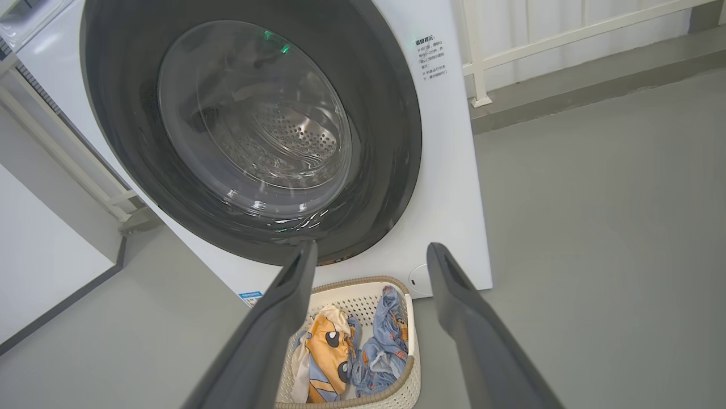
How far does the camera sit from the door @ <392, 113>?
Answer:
33.3 cm, roughly.
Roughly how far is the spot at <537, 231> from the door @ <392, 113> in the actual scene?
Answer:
~53.7 cm
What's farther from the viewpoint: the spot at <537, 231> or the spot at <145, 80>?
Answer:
The farther one is the spot at <537, 231>.
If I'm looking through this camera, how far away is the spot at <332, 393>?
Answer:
49.6 cm from the camera.
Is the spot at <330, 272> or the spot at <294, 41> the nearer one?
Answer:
Going with the spot at <294, 41>.
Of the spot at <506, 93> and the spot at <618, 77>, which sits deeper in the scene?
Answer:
That's the spot at <506, 93>.
